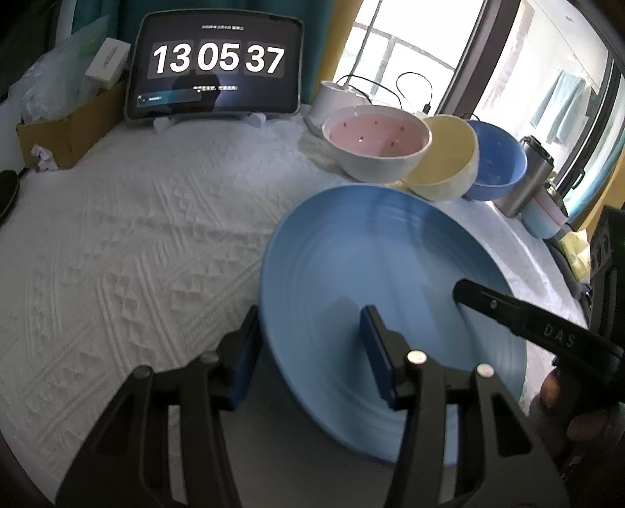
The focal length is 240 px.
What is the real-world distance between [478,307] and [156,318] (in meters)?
0.206

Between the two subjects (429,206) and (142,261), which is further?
(429,206)

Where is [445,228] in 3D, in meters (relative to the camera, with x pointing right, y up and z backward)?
(0.117, 0.021, -0.184)

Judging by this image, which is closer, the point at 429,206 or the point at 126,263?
the point at 126,263

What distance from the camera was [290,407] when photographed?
10.5 centimetres

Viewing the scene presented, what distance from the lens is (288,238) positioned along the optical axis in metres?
0.129

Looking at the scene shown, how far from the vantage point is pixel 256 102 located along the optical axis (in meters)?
0.279

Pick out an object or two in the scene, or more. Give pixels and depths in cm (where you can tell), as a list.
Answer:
- blue bowl (496,160): 30.8 cm
- clock (217,65): 23.0 cm
- white textured cloth (137,235): 14.0 cm
- wide blue plate (371,254): 16.3 cm
- yellow bowl (449,156): 23.8 cm
- cardboard box (59,133)

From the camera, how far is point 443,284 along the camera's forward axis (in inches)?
6.42

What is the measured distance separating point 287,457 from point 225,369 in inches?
2.62

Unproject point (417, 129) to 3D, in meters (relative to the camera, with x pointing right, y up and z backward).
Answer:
(0.125, 0.145, -0.235)

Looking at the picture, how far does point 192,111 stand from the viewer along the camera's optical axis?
9.65 inches

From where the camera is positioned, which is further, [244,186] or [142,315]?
[244,186]

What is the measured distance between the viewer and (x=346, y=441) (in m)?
0.064

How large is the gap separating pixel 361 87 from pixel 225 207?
1.990 meters

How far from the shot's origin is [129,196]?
158 millimetres

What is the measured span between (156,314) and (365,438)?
12.3 cm

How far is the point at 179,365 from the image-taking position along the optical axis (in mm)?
101
